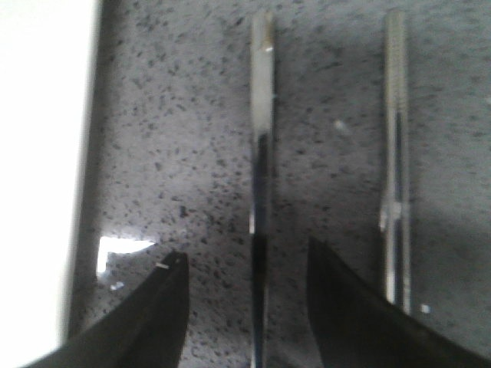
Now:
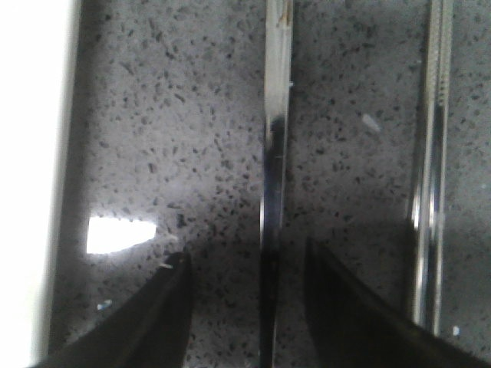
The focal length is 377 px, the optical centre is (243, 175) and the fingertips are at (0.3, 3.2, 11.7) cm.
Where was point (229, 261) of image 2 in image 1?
[225, 247]
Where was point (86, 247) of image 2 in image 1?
[101, 235]
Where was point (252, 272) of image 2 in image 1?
[245, 256]
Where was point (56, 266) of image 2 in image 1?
[76, 252]
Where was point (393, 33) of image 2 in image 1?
[357, 53]
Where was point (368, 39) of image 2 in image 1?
[337, 58]
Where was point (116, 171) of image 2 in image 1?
[128, 169]
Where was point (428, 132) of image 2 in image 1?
[391, 136]
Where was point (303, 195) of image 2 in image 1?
[287, 189]
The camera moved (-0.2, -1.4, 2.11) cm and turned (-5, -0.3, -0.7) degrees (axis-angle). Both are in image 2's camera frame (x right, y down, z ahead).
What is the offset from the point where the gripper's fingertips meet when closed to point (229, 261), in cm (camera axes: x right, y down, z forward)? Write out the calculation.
In image 1: (225, 247)
Lens distortion: small
Corrected for the turn = (225, 247) rotated by (5, 0.3, 0.7) degrees = (227, 213)
Disparity in y = 213 - 261 = -48 px
Pixels from centre = 213 - 175 = 38 px
Depth = (focal length * move down - pixels from centre * move ahead) / disparity = (377 * (-1.4) - 38 * 2.11) / (-48) = (-527.8 - 80.18) / (-48) = -607.98 / (-48) = 12.7 cm
Right of the camera = (x - centre x) * depth / focal length = (229 - 243) * 12.7 / 377 = -0.5 cm
Down from the camera = (y - centre y) * depth / focal length = (261 - 175) * 12.7 / 377 = 2.9 cm
Offset = (right, down, depth) - fingertips = (-0.5, 2.9, 12.7) - (0.3, 3.2, 11.7) = (-0.8, -0.3, 1.0) cm
Between the fingers? maybe
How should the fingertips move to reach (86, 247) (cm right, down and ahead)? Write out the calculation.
In image 1: (101, 235)
Lens distortion: small
Corrected for the turn = (101, 235) rotated by (5, 0.3, 0.7) degrees = (104, 200)
Disparity in y = 200 - 247 = -47 px
Pixels from centre = 200 - 175 = 25 px
Depth = (focal length * move down - pixels from centre * move ahead) / disparity = (377 * (-1.4) - 25 * 2.11) / (-47) = (-527.8 - 52.75) / (-47) = -580.55 / (-47) = 12.4 cm
Right of the camera = (x - centre x) * depth / focal length = (86 - 243) * 12.4 / 377 = -5.2 cm
Down from the camera = (y - centre y) * depth / focal length = (247 - 175) * 12.4 / 377 = 2.4 cm
Offset = (right, down, depth) - fingertips = (-5.2, 2.4, 12.4) - (0.3, 3.2, 11.7) = (-5.5, -0.8, 0.7) cm
Between the fingers? no
